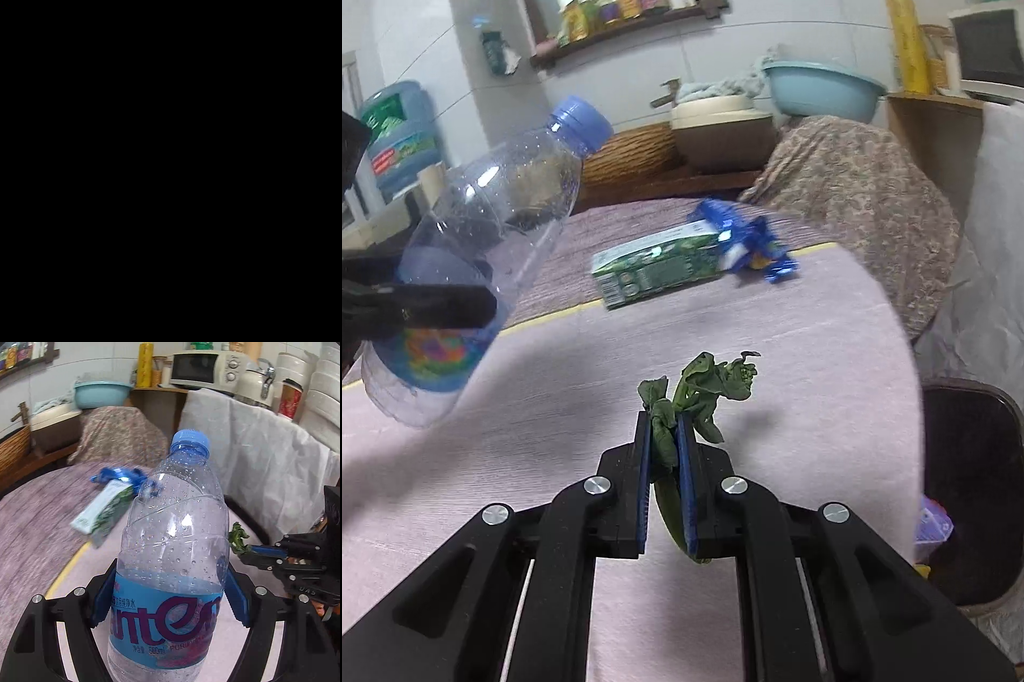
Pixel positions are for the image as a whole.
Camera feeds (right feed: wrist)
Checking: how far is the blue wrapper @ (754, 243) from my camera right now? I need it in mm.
270 millimeters
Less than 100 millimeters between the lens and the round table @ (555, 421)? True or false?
false
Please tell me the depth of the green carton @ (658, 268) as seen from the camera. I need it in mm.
296 millimeters
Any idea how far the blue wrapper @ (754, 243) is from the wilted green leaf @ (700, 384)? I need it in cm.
18.0 centimeters
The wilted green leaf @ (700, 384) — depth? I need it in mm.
131 millimeters
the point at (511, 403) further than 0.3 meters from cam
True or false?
false
